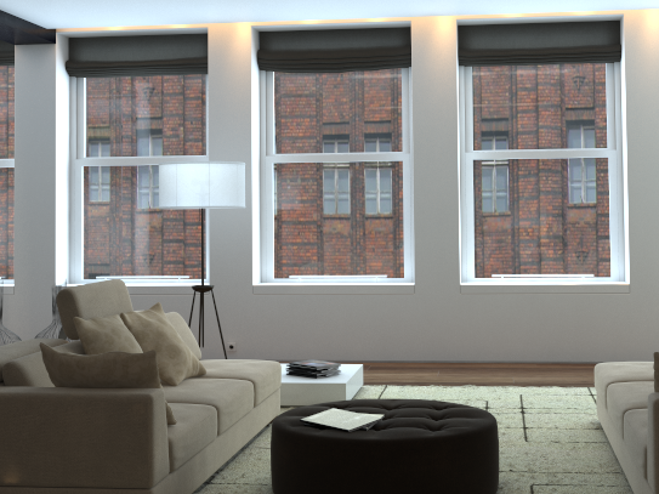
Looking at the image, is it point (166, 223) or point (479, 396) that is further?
point (166, 223)

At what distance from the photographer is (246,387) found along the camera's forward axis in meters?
5.99

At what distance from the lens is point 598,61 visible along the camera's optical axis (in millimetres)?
9389

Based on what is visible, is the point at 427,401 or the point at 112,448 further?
the point at 427,401

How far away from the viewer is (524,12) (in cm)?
899

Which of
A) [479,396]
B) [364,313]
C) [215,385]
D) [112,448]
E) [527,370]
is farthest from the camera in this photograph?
[364,313]

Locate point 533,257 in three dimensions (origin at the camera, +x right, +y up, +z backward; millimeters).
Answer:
(1825, -97, -9601)

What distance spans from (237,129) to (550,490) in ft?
17.9

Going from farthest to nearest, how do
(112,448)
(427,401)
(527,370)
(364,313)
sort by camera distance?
(364,313)
(527,370)
(427,401)
(112,448)

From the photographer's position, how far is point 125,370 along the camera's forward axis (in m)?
4.50

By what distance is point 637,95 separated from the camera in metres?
9.09

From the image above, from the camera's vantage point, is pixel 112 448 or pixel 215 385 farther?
pixel 215 385

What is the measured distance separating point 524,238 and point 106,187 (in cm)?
393

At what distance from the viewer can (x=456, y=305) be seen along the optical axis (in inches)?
370

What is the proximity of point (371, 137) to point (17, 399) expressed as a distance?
5.84m

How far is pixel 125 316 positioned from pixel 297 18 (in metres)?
4.17

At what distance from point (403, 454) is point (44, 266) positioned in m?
6.17

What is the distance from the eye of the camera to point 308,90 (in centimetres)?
991

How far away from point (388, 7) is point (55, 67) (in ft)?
10.6

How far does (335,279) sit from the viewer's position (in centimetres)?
988

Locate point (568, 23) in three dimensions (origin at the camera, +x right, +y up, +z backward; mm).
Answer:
(2137, 1993, -9433)

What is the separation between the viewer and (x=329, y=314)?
9.57m

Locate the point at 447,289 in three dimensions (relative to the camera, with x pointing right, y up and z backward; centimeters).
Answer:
(103, -37, -940)
